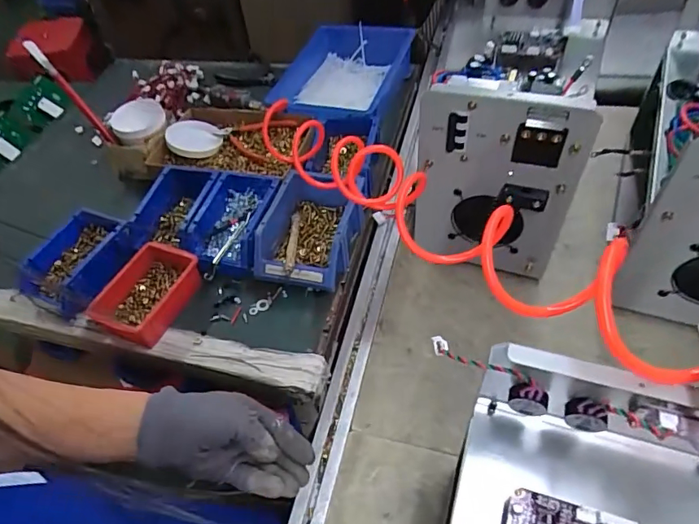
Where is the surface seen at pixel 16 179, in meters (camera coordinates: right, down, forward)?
(-0.732, -0.181, 1.026)

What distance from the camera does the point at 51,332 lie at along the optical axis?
0.693 meters

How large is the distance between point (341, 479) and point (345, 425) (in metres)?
0.065

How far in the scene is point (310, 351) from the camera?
640mm

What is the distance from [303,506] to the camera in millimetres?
546

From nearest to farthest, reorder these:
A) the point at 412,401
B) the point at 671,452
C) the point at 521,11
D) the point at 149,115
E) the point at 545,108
the point at 671,452 < the point at 545,108 < the point at 412,401 < the point at 521,11 < the point at 149,115

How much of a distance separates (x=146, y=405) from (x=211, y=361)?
0.255 meters

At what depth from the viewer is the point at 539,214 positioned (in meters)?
0.608

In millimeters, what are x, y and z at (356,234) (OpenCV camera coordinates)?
(8, -41, 758)

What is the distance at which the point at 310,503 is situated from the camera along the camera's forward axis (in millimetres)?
552

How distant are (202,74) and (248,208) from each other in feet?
1.673

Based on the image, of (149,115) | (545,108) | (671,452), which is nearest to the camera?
(671,452)

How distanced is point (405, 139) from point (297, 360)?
1.558ft

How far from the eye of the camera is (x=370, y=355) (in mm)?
658

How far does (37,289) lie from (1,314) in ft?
0.289

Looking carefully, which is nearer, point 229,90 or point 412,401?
point 412,401

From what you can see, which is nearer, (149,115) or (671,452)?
(671,452)

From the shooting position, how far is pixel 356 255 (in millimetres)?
756

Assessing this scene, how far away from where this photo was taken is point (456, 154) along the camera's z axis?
0.585m

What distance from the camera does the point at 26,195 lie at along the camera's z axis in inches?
39.96

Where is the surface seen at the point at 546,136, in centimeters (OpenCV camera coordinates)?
(20.1, -12.9, 52.9)

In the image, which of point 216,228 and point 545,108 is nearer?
point 545,108

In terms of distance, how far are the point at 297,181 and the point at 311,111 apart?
0.177 metres
